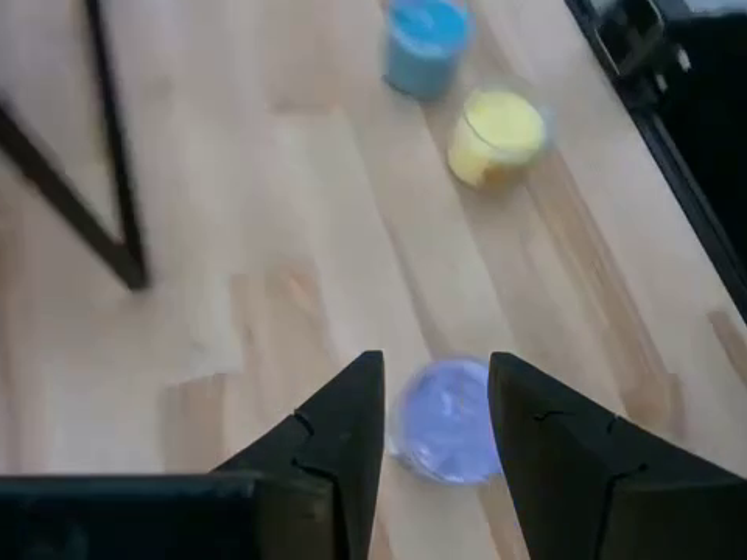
Which way should the end effector shift to line up with the yellow cup, left or right? right
For the yellow cup, give the up-or-down offset from the gripper's boresight in the wrist image. Report lengths in inches. up: 1.6
What's the approach distance from the fingertips to the yellow cup? Report lengths in inches. 7.3
